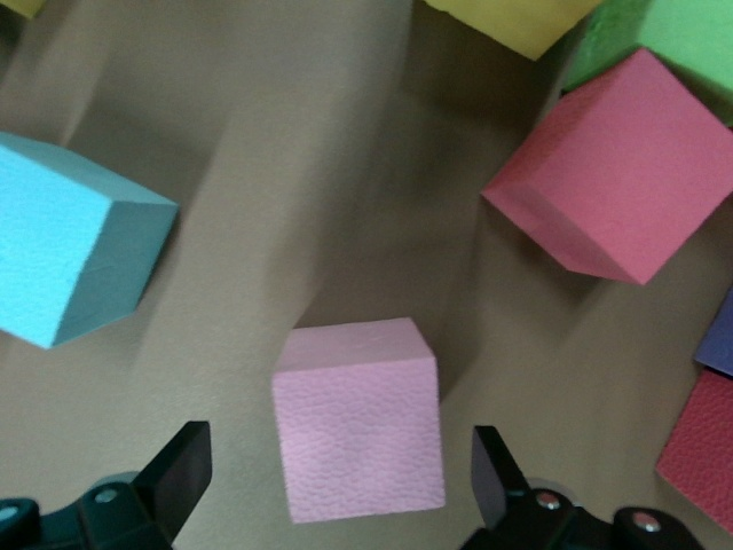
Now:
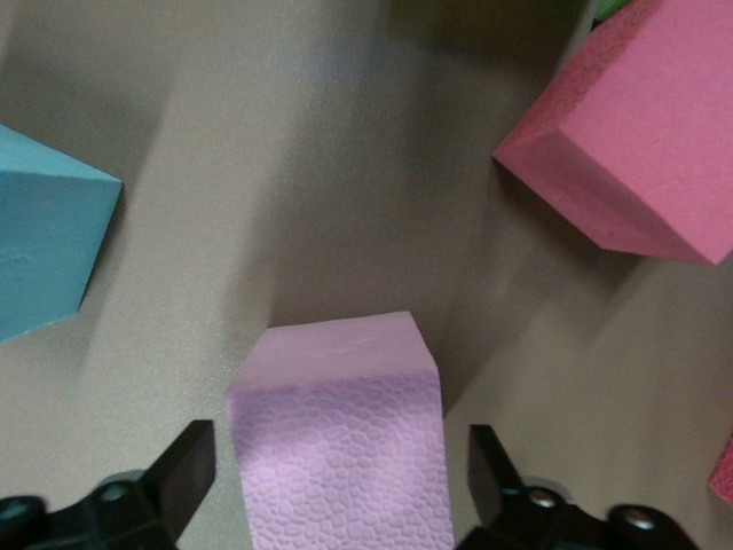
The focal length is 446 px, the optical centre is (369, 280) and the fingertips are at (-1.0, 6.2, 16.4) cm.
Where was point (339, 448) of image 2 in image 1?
[358, 419]
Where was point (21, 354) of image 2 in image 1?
[86, 345]
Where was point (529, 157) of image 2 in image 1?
[508, 198]
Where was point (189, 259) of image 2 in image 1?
[230, 270]
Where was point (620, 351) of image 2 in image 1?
[583, 353]
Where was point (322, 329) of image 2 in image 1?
[340, 330]
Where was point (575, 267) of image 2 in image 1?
[547, 284]
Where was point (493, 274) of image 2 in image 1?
[479, 288]
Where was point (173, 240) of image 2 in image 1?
[218, 253]
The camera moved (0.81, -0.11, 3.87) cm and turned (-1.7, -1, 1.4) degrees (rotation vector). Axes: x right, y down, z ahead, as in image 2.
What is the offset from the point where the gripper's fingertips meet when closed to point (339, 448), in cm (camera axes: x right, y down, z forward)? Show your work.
Match in image 1: (358, 419)
Lens distortion: small
Corrected for the turn = (358, 419) rotated by (1.7, 1, -1.4) degrees = (369, 405)
Shift in y = 405 − 448 = -43 px
Pixels from centre = 405 − 280 = 125 px
Depth = (focal length × move down − pixels from centre × move ahead) ÷ shift = (446 × (-0.11) − 125 × 3.87) ÷ (-43) = (-49.06 − 483.75) ÷ (-43) = -532.81 ÷ (-43) = 12.4 cm
Right of the camera = (x − centre x) × depth ÷ focal length = (339 − 369) × 12.4 ÷ 446 = -0.8 cm
Down from the camera = (y − centre y) × depth ÷ focal length = (448 − 280) × 12.4 ÷ 446 = 4.7 cm
From the fingertips = (right, down, depth) − fingertips = (-0.8, 4.7, 12.4) − (-1.0, 6.2, 16.4) = (0.2, -1.5, -4.0) cm
Between the fingers? no
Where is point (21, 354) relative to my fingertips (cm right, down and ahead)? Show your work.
Match in image 1: (86, 345)
Lens distortion: small
Corrected for the turn = (86, 345) rotated by (1.7, 1, -1.4) degrees = (99, 338)
Shift in x = 99 − 21 = 78 px
Pixels from centre = 99 − 369 = -270 px
Depth = (focal length × move right − pixels from centre × move ahead) ÷ shift = (446 × 0.81 − (-270) × 3.87) ÷ 78 = (361.26 − (-1044.9)) ÷ 78 = 1406.16 ÷ 78 = 18.0 cm
Right of the camera ≈ -14.3 cm
Down from the camera ≈ 3.0 cm
From the fingertips = (right, down, depth) − fingertips = (-14.3, 3.0, 18.0) − (-1.0, 6.2, 16.4) = (-13.3, -3.2, 1.6) cm
Between the fingers? no
